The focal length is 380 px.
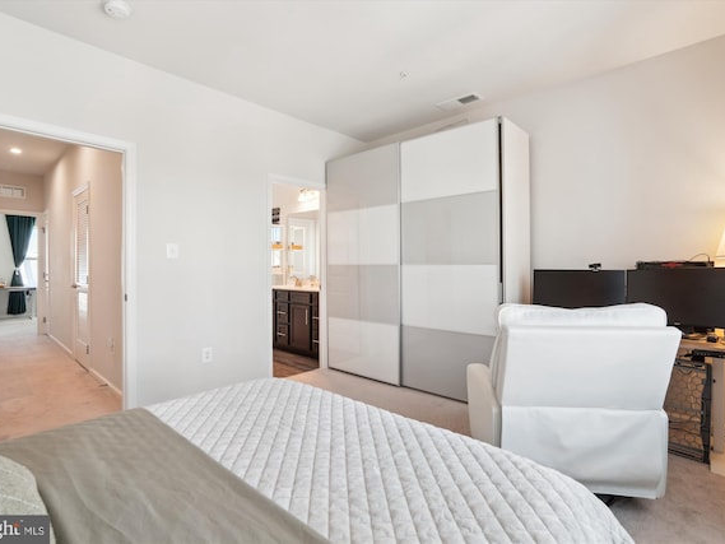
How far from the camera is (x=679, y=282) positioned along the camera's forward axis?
250cm

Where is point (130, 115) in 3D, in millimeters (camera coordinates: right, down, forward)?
(-1715, -1162, 2871)

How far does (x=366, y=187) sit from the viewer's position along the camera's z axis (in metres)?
3.98

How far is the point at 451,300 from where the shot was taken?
132 inches

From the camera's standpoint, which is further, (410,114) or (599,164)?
(410,114)

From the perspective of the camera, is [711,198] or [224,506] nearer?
[224,506]

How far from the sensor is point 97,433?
1243 millimetres

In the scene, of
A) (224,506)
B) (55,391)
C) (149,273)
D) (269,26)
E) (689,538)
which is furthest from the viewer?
(55,391)

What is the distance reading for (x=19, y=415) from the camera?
10.1ft

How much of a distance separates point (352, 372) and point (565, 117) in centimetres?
319

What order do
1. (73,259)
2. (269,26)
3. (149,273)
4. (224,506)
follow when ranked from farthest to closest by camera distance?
1. (73,259)
2. (149,273)
3. (269,26)
4. (224,506)

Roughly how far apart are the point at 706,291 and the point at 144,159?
13.1ft

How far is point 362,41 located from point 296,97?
1.07 meters

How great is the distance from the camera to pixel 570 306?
2902mm

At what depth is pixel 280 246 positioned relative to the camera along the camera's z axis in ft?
19.7

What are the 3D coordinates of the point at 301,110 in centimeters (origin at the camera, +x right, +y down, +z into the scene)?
(-60, -159, 379)

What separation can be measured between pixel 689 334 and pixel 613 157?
1443 millimetres

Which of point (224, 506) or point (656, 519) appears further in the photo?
point (656, 519)

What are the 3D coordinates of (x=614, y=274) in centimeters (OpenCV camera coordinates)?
(184, 2, 276)

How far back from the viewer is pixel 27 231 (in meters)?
8.58

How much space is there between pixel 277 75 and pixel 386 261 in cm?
190

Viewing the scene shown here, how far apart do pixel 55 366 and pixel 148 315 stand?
2.68 meters

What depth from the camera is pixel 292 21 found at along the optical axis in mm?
2413
